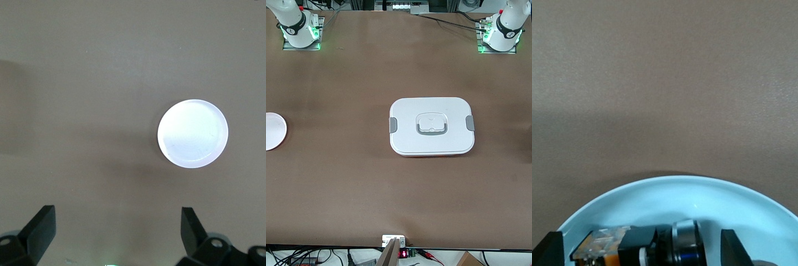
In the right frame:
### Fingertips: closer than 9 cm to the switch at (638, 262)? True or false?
True

